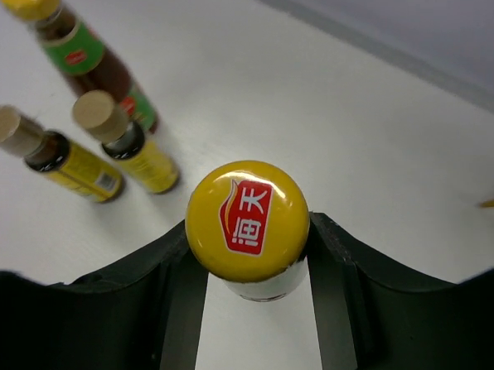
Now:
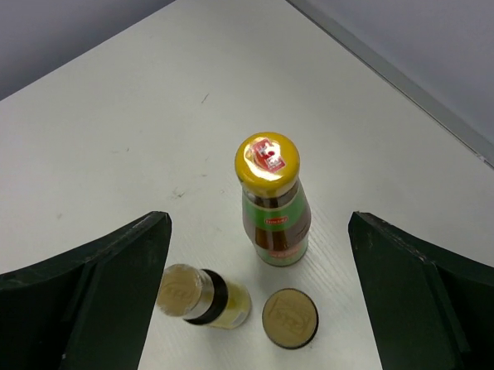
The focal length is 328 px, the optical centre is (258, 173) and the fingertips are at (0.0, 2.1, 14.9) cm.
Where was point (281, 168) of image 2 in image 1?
out of view
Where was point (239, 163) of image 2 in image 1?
out of view
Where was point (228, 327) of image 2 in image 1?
[101, 194]
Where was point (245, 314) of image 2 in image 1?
[115, 181]
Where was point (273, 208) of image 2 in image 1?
[60, 39]
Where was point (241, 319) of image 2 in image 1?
[112, 185]
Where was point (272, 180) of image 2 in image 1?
out of view
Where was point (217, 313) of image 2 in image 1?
[60, 158]
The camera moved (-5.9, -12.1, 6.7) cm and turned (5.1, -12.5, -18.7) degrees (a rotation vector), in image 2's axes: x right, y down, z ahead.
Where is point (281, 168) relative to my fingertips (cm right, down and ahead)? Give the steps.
In image 1: out of view, so can't triangulate
Depth ≈ 15.8 cm
Right of the camera = (x − centre x) × depth ÷ focal length = (281 − 258) × 15.8 ÷ 328 = 1.1 cm
Down from the camera = (y − centre y) × depth ÷ focal length = (168 − 173) × 15.8 ÷ 328 = -0.2 cm
From the fingertips = (right, down, depth) − fingertips = (1.1, -0.2, 15.8) − (0.0, 2.1, 14.9) = (1.1, -2.3, 0.9) cm
Is that point where the fingertips would close? no
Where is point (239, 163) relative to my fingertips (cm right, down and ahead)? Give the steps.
In image 1: out of view, so can't triangulate
Depth ≈ 16.2 cm
Right of the camera = (x − centre x) × depth ÷ focal length = (239 − 258) × 16.2 ÷ 328 = -0.9 cm
Down from the camera = (y − centre y) × depth ÷ focal length = (163 − 173) × 16.2 ÷ 328 = -0.5 cm
From the fingertips = (right, down, depth) − fingertips = (-0.9, -0.5, 16.2) − (0.0, 2.1, 14.9) = (-0.9, -2.6, 1.3) cm
Is that point where the fingertips would close? no
